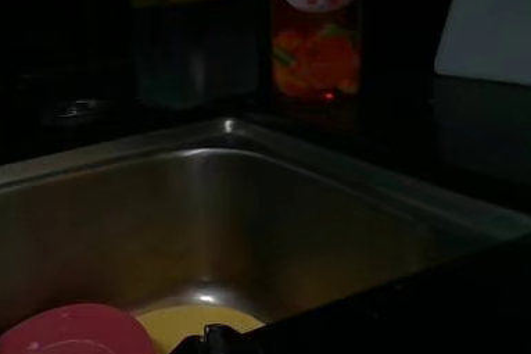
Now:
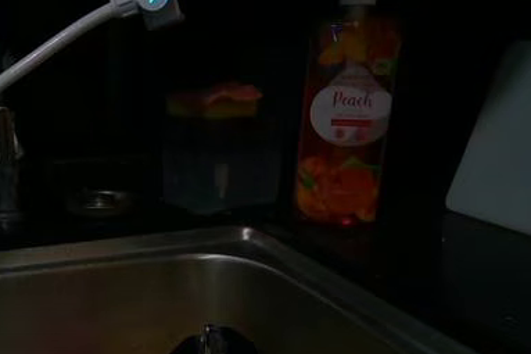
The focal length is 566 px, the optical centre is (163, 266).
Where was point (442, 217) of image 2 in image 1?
[433, 81]
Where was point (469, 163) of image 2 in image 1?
[456, 18]
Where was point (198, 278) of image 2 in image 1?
[183, 176]
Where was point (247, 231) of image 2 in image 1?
[229, 122]
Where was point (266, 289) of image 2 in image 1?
[253, 176]
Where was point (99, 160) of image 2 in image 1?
[68, 68]
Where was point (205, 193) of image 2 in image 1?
[182, 88]
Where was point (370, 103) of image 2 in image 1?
out of view
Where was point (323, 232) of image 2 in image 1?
[306, 110]
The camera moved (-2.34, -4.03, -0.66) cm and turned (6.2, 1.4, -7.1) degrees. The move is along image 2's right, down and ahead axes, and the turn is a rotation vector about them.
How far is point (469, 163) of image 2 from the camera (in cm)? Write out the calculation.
Same point in image 1: (456, 18)
Lens distortion: small
With the camera's turn undone = (456, 18) rotated by (-6.2, -1.4, 7.1) degrees = (452, 125)
Shift in y = 125 - 163 = -38 px
Pixels from centre = 125 - 266 = -141 px
Depth = (focal length × move down - pixels from centre × move ahead) / shift = (566 × (-4.03) - (-141) × (-0.66)) / (-38) = (-2280.98 - 93.06) / (-38) = -2374.04 / (-38) = 62.5 cm
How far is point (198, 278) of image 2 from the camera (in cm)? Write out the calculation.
Same point in image 1: (183, 176)
Lens distortion: small
With the camera's turn undone = (183, 176) rotated by (-6.2, -1.4, 7.1) degrees = (176, 240)
Shift in y = 240 - 278 = -38 px
Pixels from centre = 240 - 266 = -26 px
Depth = (focal length × move down - pixels from centre × move ahead) / shift = (566 × (-4.03) - (-26) × (-0.66)) / (-38) = (-2280.98 - 17.16) / (-38) = -2298.14 / (-38) = 60.5 cm
